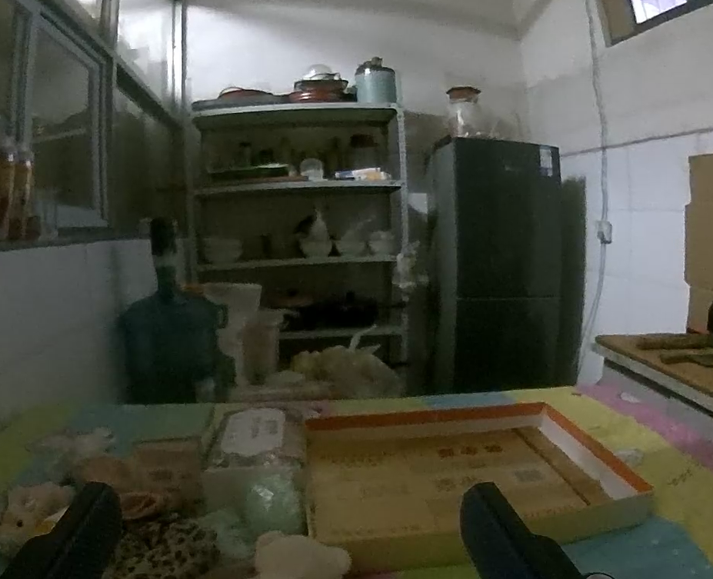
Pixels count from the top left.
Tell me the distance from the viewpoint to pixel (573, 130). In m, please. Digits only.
2.21
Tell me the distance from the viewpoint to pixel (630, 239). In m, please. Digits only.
1.87
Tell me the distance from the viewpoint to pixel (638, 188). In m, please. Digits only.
1.78
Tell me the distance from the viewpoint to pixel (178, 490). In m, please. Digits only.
0.38
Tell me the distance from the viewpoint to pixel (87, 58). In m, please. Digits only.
1.14
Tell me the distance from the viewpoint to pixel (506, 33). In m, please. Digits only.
2.58
